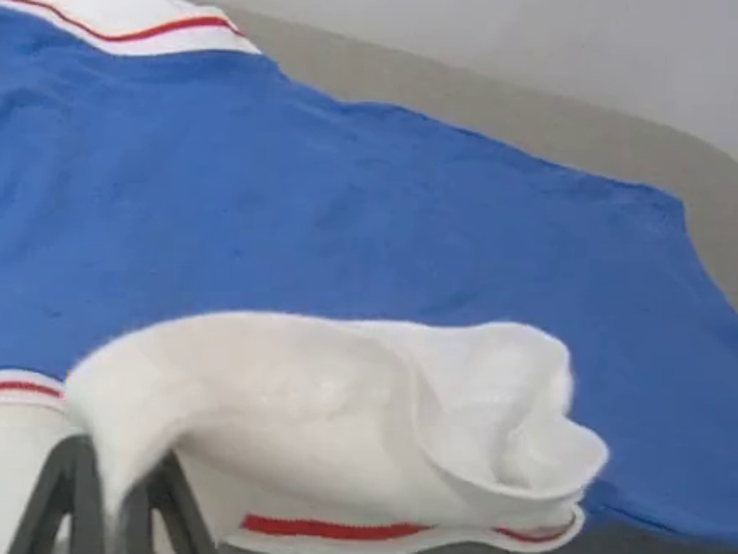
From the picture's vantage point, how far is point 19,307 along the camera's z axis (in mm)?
268

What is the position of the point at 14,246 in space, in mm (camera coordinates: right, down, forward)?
(-128, -12, 290)

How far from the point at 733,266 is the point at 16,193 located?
47.4 cm

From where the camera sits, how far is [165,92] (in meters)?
0.406

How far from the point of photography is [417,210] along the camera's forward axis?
0.447 metres

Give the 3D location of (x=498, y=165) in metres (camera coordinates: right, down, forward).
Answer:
(0.072, -0.065, 0.534)

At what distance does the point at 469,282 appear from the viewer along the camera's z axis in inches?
16.93

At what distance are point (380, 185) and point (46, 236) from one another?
7.53 inches

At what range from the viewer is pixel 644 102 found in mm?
915

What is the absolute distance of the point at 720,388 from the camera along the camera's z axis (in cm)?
48.1

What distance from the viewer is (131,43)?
410mm

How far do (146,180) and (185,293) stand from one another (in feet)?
0.227

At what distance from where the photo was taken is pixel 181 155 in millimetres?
377

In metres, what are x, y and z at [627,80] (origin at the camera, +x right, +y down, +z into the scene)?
(0.234, -0.183, 0.887)

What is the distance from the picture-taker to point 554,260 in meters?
0.485

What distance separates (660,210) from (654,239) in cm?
2.9

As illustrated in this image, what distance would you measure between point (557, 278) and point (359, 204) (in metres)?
0.118

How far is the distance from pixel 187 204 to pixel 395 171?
14.1cm
